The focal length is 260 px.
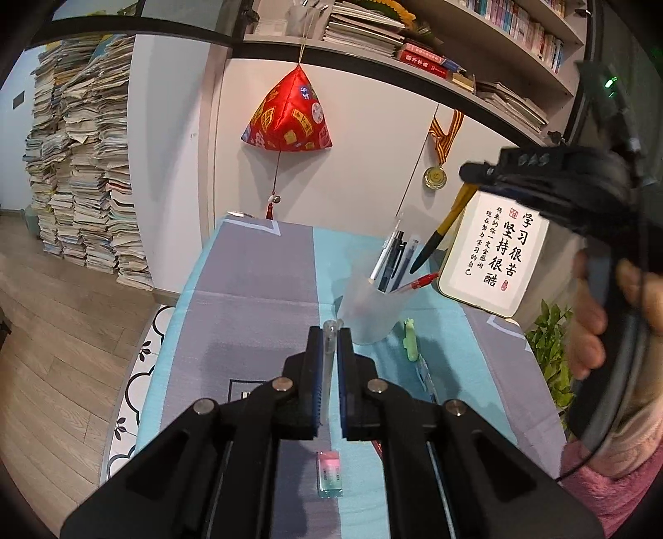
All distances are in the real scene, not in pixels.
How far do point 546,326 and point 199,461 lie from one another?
2.608 ft

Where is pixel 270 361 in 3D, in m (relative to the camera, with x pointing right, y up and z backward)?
(-0.067, -0.098, -0.257)

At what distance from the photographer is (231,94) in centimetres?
45.4

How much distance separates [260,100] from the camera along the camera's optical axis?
47.2cm

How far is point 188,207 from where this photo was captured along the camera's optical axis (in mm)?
580

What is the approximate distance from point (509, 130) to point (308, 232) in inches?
25.87

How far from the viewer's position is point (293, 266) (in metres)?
0.379

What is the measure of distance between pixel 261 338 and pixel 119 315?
2.829ft

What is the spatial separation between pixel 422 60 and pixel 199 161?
595 mm

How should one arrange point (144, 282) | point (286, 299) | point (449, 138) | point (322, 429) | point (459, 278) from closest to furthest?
point (322, 429)
point (286, 299)
point (459, 278)
point (449, 138)
point (144, 282)

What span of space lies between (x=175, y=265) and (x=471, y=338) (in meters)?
0.822

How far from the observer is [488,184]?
154 millimetres

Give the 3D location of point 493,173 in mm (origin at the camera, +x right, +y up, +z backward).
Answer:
(112, 67, -142)

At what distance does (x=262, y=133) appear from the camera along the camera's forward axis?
0.423m

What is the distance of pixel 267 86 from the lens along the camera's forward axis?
453 mm

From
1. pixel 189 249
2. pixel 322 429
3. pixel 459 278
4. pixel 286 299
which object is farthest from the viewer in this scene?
pixel 189 249

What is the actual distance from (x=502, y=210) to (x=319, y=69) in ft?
1.567

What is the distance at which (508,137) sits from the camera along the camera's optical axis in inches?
21.21

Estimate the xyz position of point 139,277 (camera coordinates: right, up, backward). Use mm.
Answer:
(-790, -30, -816)

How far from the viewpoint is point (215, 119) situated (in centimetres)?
48.9

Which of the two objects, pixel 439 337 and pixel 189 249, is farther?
pixel 189 249

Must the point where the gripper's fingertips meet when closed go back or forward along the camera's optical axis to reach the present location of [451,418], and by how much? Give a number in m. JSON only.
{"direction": "back", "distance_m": 0.072}

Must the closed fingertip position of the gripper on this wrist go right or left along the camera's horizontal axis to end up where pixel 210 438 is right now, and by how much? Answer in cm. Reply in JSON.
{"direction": "left", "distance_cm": 3.5}

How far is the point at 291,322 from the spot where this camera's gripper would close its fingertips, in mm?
181

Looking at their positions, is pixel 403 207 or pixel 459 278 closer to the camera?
pixel 459 278

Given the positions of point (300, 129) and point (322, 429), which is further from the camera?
point (300, 129)

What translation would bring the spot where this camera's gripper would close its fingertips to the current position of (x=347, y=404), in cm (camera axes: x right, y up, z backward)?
(0.5, -0.8, 5.7)
